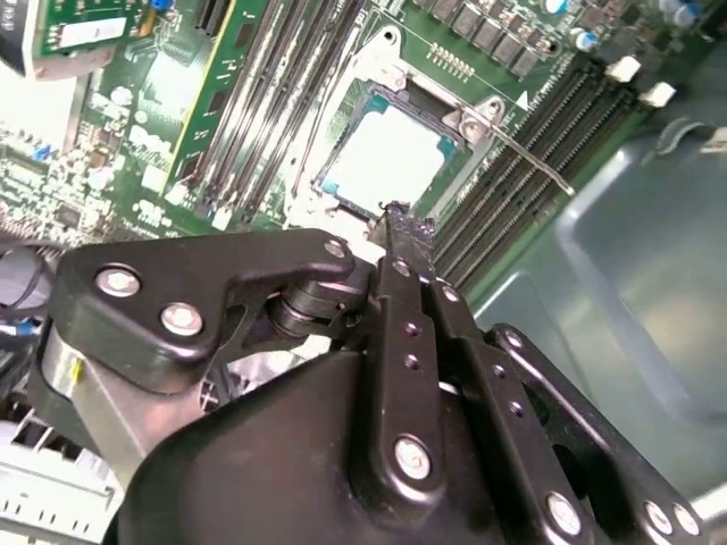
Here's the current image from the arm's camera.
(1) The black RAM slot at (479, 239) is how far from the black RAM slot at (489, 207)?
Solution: 19 mm
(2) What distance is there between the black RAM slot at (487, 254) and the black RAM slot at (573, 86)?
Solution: 90 mm
